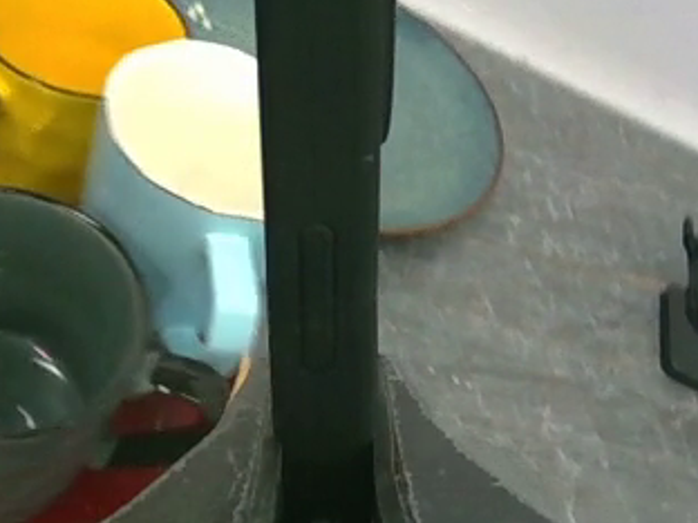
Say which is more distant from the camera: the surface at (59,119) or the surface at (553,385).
the surface at (553,385)
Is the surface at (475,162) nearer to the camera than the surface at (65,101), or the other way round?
The nearer one is the surface at (65,101).
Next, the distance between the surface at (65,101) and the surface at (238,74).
It's about 6.4cm.
